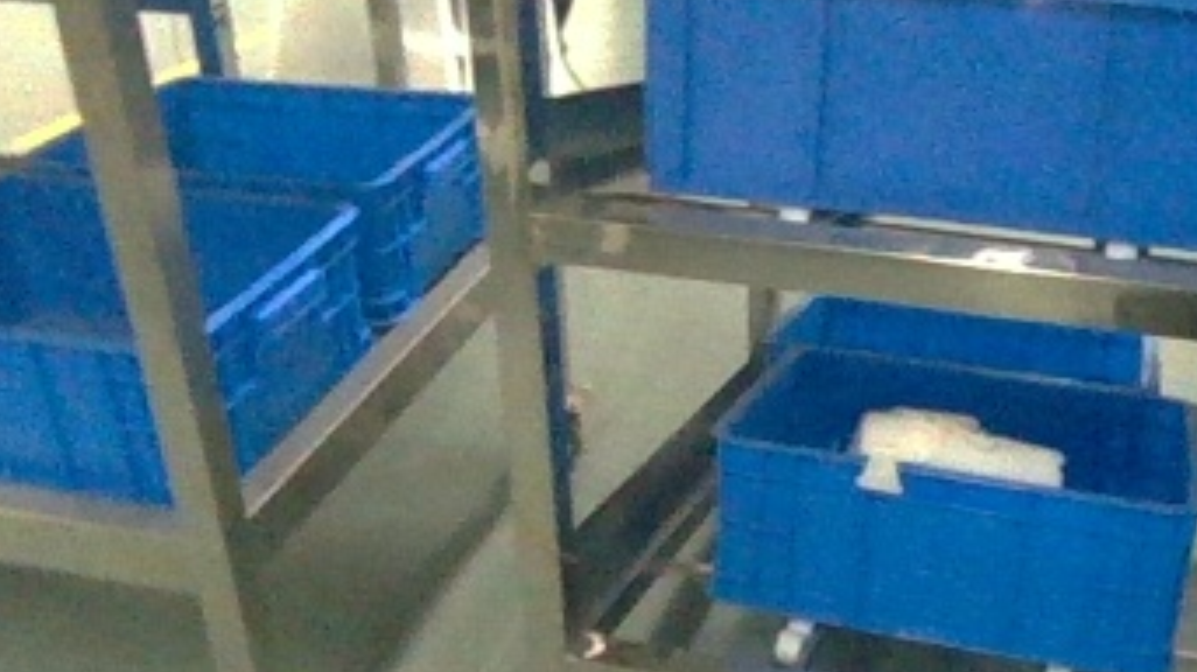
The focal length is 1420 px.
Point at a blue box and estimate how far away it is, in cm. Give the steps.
Pixel: (1065, 579)
Edges: (721, 463), (1190, 545)
Span in pixels = √((1190 - 721)² + (545 - 463)²) = 476 px
Real span ≈ 40.5 cm
Depth = focal length · real span / span in pixels = 1420 · 40.5 / 476 = 120.8 cm
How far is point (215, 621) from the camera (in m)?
1.22
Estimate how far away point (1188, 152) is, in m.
0.96
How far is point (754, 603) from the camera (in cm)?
130.0
